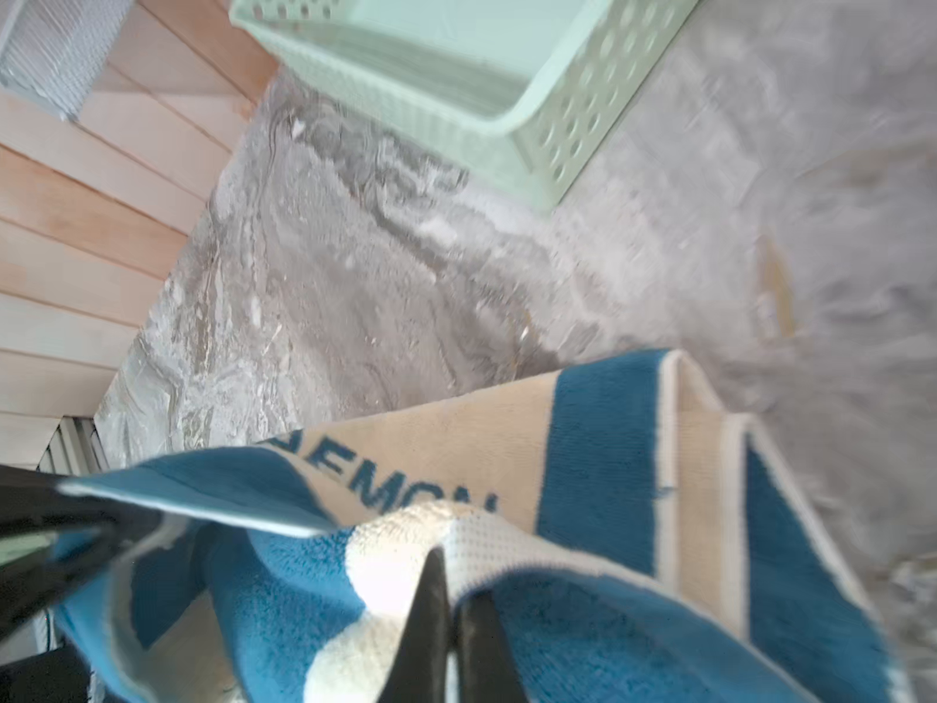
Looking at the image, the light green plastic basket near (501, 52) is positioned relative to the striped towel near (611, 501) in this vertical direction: up.
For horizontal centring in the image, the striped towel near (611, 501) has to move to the left.
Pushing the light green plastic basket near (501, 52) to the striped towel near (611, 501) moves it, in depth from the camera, closer
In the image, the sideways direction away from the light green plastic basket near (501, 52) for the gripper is left.
